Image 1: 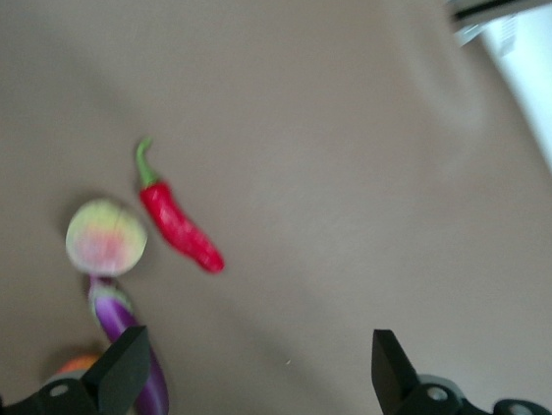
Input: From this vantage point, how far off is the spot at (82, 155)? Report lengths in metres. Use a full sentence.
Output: The spot at (82, 155) sits 0.413 meters from the camera.
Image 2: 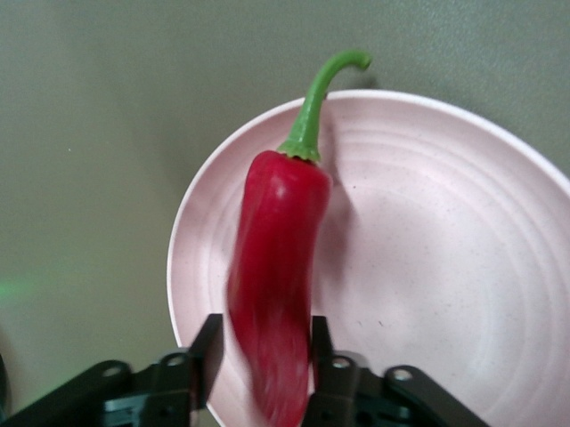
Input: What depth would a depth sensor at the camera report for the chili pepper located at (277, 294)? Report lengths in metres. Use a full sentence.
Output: The camera sees the chili pepper located at (277, 294) at a depth of 0.117 meters.
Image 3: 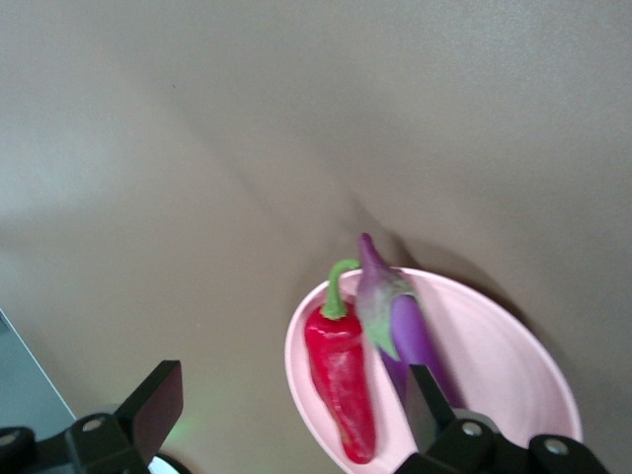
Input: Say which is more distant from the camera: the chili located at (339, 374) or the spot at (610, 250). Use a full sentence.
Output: Between the chili located at (339, 374) and the spot at (610, 250), the more distant from the lens is the chili located at (339, 374).
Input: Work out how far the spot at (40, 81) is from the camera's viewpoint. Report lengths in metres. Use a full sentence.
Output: The range from the camera to the spot at (40, 81) is 0.416 meters.
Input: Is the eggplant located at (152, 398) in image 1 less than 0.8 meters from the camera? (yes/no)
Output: yes
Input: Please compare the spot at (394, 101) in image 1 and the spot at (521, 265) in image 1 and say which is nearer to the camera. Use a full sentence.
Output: Weighing the spot at (394, 101) in image 1 against the spot at (521, 265) in image 1 for camera distance, the nearer is the spot at (394, 101) in image 1.
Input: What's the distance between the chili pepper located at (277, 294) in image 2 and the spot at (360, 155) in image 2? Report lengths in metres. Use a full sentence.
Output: Measured in 3D, the distance from the chili pepper located at (277, 294) in image 2 to the spot at (360, 155) in image 2 is 0.075 meters.
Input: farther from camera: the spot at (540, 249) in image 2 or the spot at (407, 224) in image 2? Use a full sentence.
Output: Of the spot at (540, 249) in image 2 and the spot at (407, 224) in image 2, the one with the larger depth is the spot at (407, 224) in image 2.
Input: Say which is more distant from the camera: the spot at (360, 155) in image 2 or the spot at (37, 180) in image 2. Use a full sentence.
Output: Looking at the spot at (360, 155) in image 2 and the spot at (37, 180) in image 2, the one further back is the spot at (37, 180) in image 2.
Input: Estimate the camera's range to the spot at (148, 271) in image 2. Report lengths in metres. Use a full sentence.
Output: Measured from the camera, the spot at (148, 271) in image 2 is 0.237 meters away.
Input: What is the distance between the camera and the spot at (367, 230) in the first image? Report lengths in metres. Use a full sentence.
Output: The camera sees the spot at (367, 230) in the first image at a depth of 0.516 meters.
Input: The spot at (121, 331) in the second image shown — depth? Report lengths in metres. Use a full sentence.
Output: The distance from the camera to the spot at (121, 331) in the second image shown is 0.260 meters.
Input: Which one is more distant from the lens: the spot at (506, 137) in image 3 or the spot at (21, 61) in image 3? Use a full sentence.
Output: Of the two, the spot at (506, 137) in image 3 and the spot at (21, 61) in image 3, the farther is the spot at (21, 61) in image 3.
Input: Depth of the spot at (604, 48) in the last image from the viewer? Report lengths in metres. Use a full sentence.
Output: The z-distance from the camera to the spot at (604, 48) in the last image is 0.177 meters.
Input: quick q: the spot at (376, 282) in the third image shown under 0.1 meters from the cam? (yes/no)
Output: no
